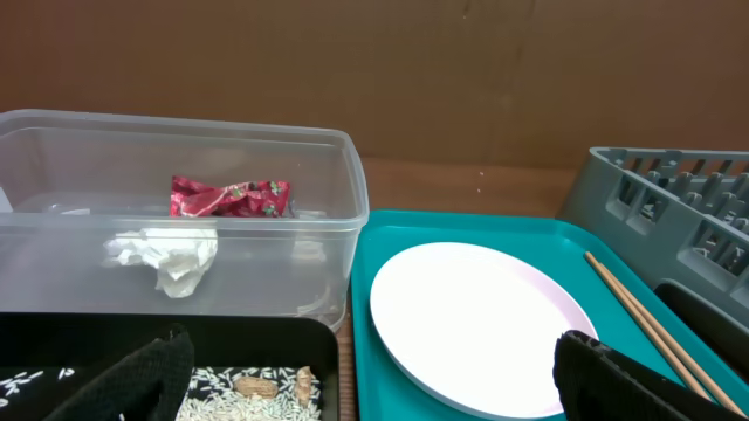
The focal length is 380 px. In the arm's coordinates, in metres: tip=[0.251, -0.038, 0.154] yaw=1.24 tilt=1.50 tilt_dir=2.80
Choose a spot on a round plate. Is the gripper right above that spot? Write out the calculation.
Round plate: at (474, 315)
Spot straight below the gripper: below the picture
Gap right in the picture ≈ 0.109 m
Gap up in the picture ≈ 0.177 m
Picture right, in the arm's axes = (cos(yaw), sin(yaw)) = (cos(1.24), sin(1.24)) = (0.325, 0.946)
Picture up, in the arm's axes = (-sin(yaw), cos(yaw)) = (-0.946, 0.325)
Move = gap right · picture right + gap up · picture up = 0.109 · (0.325, 0.946) + 0.177 · (-0.946, 0.325) = (-0.132, 0.161) m
Goal = tip + move = (0.251, -0.038) + (-0.132, 0.161) = (0.119, 0.123) m
Distance to move = √((-0.132)² + 0.161²) = 0.208 m
Lined up (within 0.02 m)? 0.208 ≥ 0.02, so no
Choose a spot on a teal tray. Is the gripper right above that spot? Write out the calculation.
Teal tray: at (544, 241)
Spot straight below the gripper: below the picture
Gap right in the picture ≈ 0.231 m
Gap up in the picture ≈ 0.318 m
Picture right, in the arm's axes = (cos(yaw), sin(yaw)) = (cos(1.24), sin(1.24)) = (0.325, 0.946)
Picture up, in the arm's axes = (-sin(yaw), cos(yaw)) = (-0.946, 0.325)
Move = gap right · picture right + gap up · picture up = 0.231 · (0.325, 0.946) + 0.318 · (-0.946, 0.325) = (-0.226, 0.322) m
Goal = tip + move = (0.251, -0.038) + (-0.226, 0.322) = (0.025, 0.284) m
Distance to move = √((-0.226)² + 0.322²) = 0.393 m
Lined up (within 0.02 m)? 0.393 ≥ 0.02, so no
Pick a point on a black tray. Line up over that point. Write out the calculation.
Black tray: at (50, 340)
Spot straight below the gripper: below the picture
Gap right in the picture ≈ -0.187 m
Gap up in the picture ≈ 0.100 m
Picture right, in the arm's axes = (cos(yaw), sin(yaw)) = (cos(1.24), sin(1.24)) = (0.325, 0.946)
Picture up, in the arm's axes = (-sin(yaw), cos(yaw)) = (-0.946, 0.325)
Move = gap right · picture right + gap up · picture up = -0.187 · (0.325, 0.946) + 0.100 · (-0.946, 0.325) = (-0.155, -0.144) m
Goal = tip + move = (0.251, -0.038) + (-0.155, -0.144) = (0.096, -0.182) m
Distance to move = √((-0.155)² + (-0.144)²) = 0.212 m
Already lined up (within 0.02 m)? 0.212 ≥ 0.02, so no
